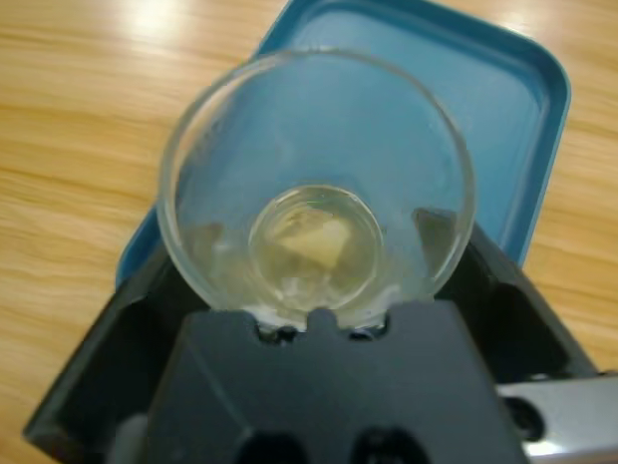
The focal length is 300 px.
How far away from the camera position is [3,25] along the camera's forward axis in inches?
7.98

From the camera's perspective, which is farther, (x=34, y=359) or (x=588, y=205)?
(x=588, y=205)

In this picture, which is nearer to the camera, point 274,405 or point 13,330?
point 274,405

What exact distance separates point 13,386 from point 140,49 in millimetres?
198

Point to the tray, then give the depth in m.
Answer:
(526, 99), 0.174 m

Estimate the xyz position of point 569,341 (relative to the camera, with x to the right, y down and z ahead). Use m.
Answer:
(0.055, 0.023, 0.059)

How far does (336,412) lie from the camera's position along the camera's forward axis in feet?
0.135

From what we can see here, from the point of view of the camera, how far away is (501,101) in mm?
174

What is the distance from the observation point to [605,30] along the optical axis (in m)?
0.195

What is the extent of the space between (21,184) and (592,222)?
311mm

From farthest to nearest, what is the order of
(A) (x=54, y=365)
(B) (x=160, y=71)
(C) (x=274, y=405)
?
(B) (x=160, y=71), (A) (x=54, y=365), (C) (x=274, y=405)

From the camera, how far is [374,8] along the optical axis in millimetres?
192

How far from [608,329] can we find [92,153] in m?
0.285

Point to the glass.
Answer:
[315,185]

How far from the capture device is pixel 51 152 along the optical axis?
0.557 ft

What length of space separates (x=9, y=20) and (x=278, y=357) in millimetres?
309

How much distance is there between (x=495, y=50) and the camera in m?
0.181

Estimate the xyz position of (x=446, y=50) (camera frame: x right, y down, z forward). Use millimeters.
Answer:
(84, -111, 186)

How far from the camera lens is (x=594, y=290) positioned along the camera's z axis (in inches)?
5.61
